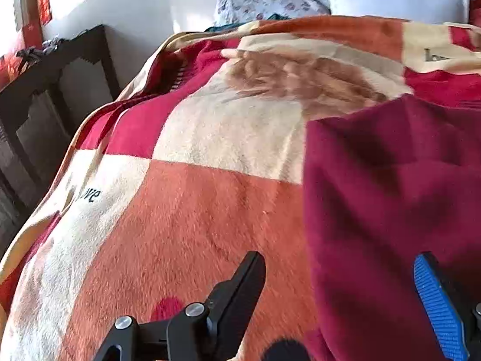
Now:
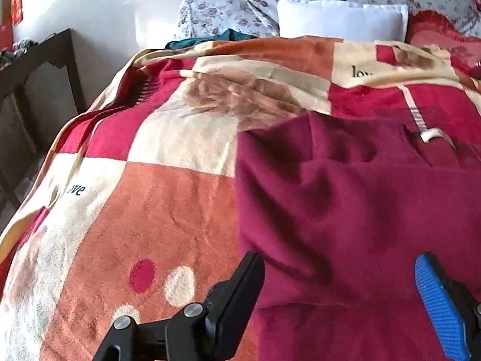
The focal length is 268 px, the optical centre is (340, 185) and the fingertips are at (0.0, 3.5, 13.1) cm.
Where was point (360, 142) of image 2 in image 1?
[472, 139]
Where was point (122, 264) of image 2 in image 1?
[141, 300]
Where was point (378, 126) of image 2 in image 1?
out of view
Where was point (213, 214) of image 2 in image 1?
[269, 238]
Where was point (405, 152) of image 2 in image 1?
out of view
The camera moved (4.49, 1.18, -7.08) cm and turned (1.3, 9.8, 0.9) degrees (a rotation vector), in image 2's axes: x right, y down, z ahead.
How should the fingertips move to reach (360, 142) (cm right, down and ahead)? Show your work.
Same point in image 1: (472, 139)
Lens distortion: too large to triangulate
Estimated depth ≈ 26.5 cm
Right of the camera = (x - centre x) * depth / focal length = (360 - 340) * 26.5 / 268 = 2.0 cm
Down from the camera = (y - centre y) * depth / focal length = (142 - 185) * 26.5 / 268 = -4.3 cm
Offset = (right, down, depth) - fingertips = (2.0, -4.3, 26.5) - (0.0, 3.5, 13.1) = (2.0, -7.8, 13.4) cm
Between the fingers? no
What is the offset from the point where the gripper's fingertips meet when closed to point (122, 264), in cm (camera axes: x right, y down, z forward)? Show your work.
Same point in image 1: (141, 300)
Lens distortion: too large to triangulate
Estimated depth ≈ 17.8 cm
Right of the camera ≈ -20.2 cm
Down from the camera ≈ 7.3 cm
Offset = (right, down, depth) - fingertips = (-20.2, 7.3, 17.8) - (0.0, 3.5, 13.1) = (-20.2, 3.8, 4.7) cm
Between the fingers? no
